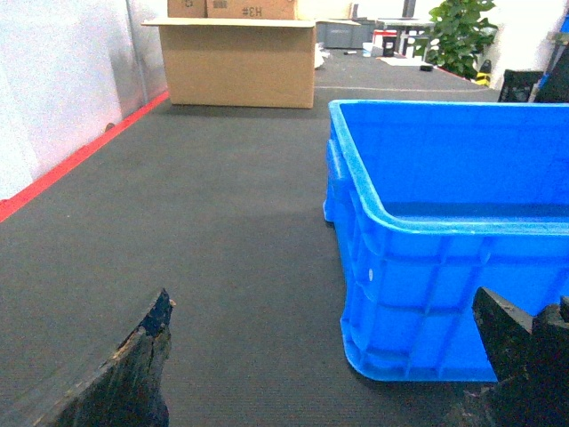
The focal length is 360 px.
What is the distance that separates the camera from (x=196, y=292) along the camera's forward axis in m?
0.411

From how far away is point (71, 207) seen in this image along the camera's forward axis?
58.0 cm

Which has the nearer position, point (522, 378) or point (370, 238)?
point (522, 378)

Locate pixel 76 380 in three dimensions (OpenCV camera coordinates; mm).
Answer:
(-42, 31, 69)

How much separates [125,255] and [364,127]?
0.368 metres

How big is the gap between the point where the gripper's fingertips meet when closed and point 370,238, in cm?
16.2

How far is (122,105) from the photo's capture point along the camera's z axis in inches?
39.95

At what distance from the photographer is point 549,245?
236 mm

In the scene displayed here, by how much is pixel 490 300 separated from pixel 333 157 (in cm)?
30.1

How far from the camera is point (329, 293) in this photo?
414 mm

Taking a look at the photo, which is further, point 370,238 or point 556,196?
point 556,196

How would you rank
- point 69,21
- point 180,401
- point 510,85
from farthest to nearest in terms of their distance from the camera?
1. point 510,85
2. point 69,21
3. point 180,401

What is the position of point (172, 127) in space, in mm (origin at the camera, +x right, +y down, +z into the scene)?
(-317, -248, 941)

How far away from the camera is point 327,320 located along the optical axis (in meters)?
0.377

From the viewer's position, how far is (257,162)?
753 mm

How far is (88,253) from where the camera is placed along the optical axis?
0.473 m

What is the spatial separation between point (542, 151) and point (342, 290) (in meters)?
0.377

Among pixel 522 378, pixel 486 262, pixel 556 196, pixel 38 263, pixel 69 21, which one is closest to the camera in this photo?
pixel 522 378

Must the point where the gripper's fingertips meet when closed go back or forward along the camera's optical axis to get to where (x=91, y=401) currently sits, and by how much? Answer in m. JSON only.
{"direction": "back", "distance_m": 0.032}

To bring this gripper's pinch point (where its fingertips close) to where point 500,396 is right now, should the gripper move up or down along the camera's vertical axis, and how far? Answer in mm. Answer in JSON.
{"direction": "down", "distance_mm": 23}

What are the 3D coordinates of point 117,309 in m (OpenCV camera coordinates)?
(-0.191, 0.095, 0.389)

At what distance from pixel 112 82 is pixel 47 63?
0.805 feet

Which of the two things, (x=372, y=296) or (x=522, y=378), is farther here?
(x=372, y=296)

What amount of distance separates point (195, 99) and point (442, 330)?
103.7 cm

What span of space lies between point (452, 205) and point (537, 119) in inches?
6.44

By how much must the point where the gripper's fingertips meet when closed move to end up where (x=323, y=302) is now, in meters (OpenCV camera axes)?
(0.025, 0.067, 0.300)

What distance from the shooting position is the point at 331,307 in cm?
39.4
